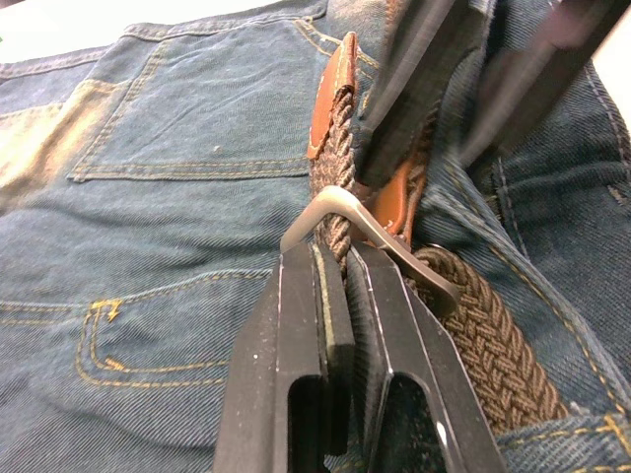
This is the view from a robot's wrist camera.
Operator: Checking: how far is point [360, 404] from my camera right now?
Robot: About 6.7 cm.
Operator: Range to point [328, 112]?
Robot: About 11.4 cm.
Operator: How far away from the viewer does point [145, 135] sit?
Robot: About 25.4 cm.
Operator: Can you tell me which is farther away, point [582, 22] or point [394, 334]?
Robot: Point [582, 22].
Operator: How far into the scene is point [168, 401], counting from the camera?
Robot: About 13.9 cm.
Operator: I'd like to know the distance between point [489, 105] and point [145, 135].
Robot: About 21.7 cm.
Operator: I'd like the distance from the camera to point [489, 105].
Robot: About 11.1 cm.
